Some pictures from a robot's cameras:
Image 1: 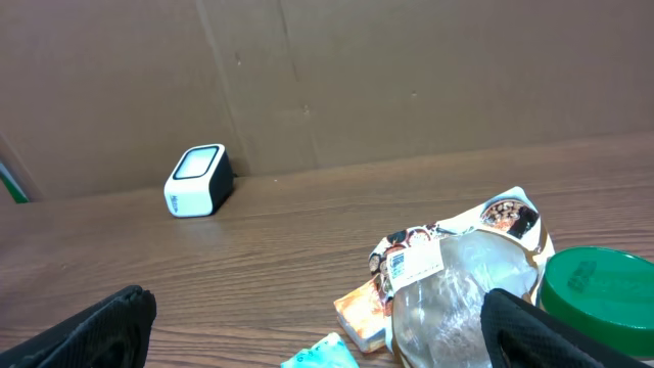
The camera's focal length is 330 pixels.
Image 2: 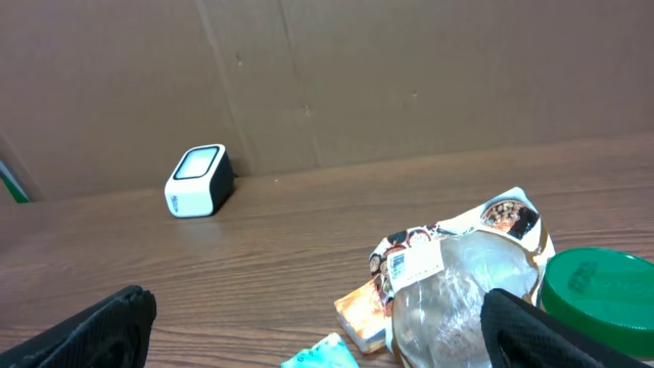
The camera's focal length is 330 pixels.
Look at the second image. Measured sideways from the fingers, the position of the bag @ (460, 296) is 9.3 cm to the right.
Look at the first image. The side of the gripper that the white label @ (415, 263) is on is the right.
